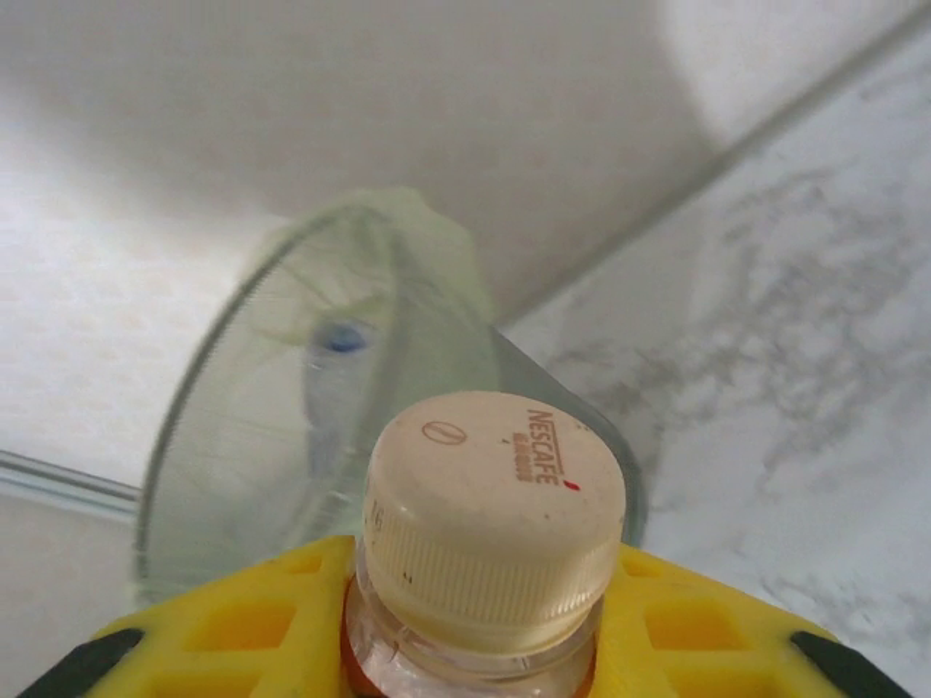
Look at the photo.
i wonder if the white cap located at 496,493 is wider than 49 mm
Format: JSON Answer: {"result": false}
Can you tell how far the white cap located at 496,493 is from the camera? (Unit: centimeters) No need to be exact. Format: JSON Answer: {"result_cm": 6}
